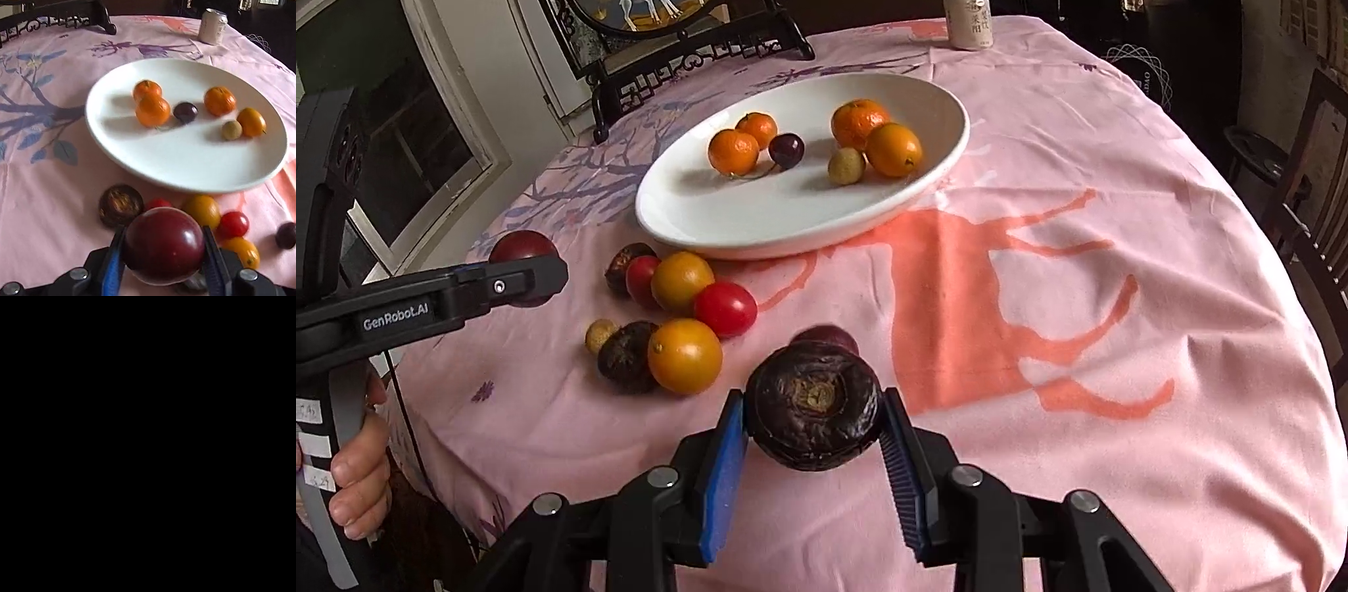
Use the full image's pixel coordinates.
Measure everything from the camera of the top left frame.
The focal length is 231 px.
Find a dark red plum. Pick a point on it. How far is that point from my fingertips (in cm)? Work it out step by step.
Where the fingertips would meet: pixel (161, 232), depth: about 13.1 cm
Dark red plum: pixel (164, 245), depth: about 9.2 cm
Forward = object depth - fingertip depth = 9.2 - 13.1 = -3.9 cm
Right of the fingertips: about 0.1 cm
Down from the fingertips: about -0.5 cm
Total distance = sqrt(forward^2 + right^2 + down^2) = sqrt((-3.9)^2 + 0.1^2 + (-0.5)^2) = 3.9 cm
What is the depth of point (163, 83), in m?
0.335
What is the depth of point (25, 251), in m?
0.168
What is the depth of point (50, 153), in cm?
23.8
